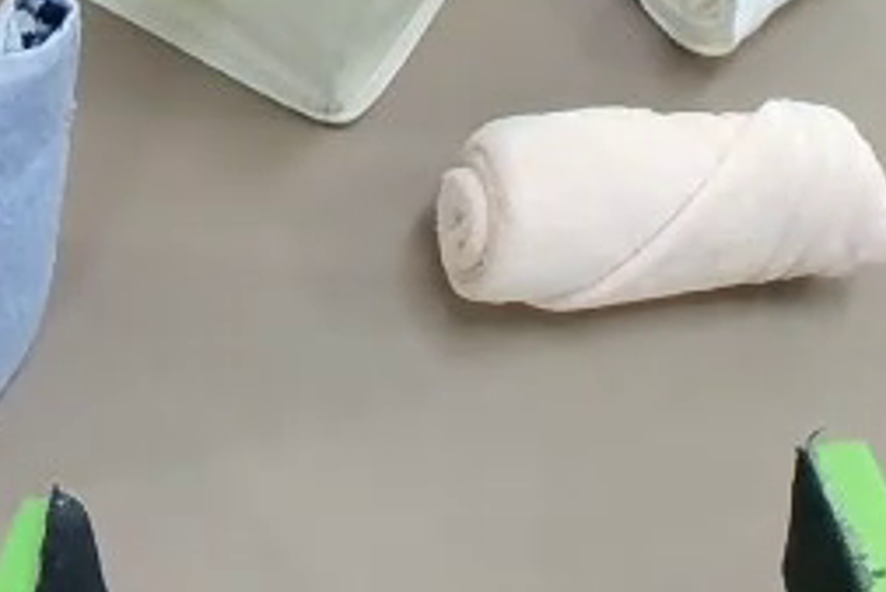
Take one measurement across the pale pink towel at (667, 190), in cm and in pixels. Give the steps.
Physical size: about 8.3 cm
Endpoints: (659, 113), (678, 290)
Size in the image = sqrt((678 - 659)^2 + (290 - 113)^2) = 178 px
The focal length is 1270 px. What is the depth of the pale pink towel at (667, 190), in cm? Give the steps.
Depth = focal length * physical size / size in the image = 1270 * 8.3 / 178 = 59.2 cm
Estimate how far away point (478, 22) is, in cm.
67.6
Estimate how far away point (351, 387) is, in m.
0.556
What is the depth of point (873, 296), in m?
0.638
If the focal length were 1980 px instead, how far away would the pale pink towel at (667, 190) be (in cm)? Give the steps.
Depth = focal length * physical size / size in the image = 1980 * 8.3 / 178 = 92.3 cm
